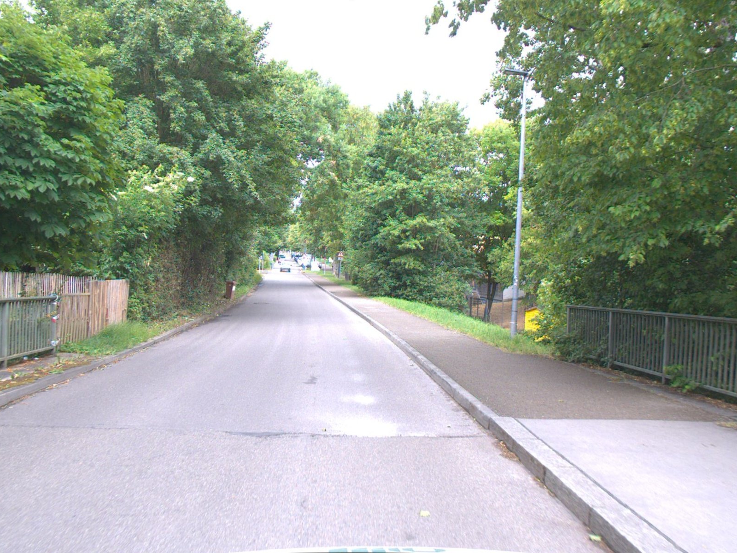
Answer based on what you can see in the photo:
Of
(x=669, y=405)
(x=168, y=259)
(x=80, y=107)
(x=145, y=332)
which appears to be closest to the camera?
(x=669, y=405)

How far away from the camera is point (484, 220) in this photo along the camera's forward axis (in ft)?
162

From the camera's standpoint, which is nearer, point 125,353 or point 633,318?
point 633,318

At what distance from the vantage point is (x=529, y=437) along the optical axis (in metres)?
6.82

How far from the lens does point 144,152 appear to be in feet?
65.4

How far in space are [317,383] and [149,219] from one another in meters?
8.78

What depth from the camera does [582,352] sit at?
44.1ft

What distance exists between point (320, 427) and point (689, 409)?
4267 millimetres

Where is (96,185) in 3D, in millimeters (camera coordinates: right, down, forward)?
(-4295, -1369, 11600)

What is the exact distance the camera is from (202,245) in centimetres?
2813

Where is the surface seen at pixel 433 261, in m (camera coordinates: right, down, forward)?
(3.87, -0.83, 44.61)

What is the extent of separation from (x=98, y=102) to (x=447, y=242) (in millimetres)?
32202

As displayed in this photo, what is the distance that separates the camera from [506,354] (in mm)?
15068

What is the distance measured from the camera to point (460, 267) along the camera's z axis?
160ft

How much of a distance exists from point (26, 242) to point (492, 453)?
10.3 meters

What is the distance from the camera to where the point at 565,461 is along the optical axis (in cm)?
596

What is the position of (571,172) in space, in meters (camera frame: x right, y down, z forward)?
(2.72, -1.33, 10.01)

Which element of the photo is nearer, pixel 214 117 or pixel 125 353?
pixel 125 353

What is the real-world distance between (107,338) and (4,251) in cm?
396

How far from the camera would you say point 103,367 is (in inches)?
487

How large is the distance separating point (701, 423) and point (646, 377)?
4167 mm

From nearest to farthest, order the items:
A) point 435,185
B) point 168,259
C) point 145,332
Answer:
point 145,332 < point 168,259 < point 435,185

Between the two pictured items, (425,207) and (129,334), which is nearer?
(129,334)
